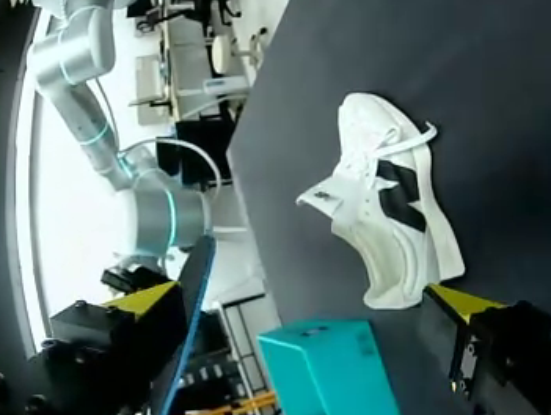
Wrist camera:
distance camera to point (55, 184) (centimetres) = 301.8
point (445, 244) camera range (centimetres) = 36.0
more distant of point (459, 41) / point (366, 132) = point (366, 132)
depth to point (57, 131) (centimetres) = 315.2
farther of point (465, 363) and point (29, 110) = point (29, 110)
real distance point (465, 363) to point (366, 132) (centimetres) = 36.3
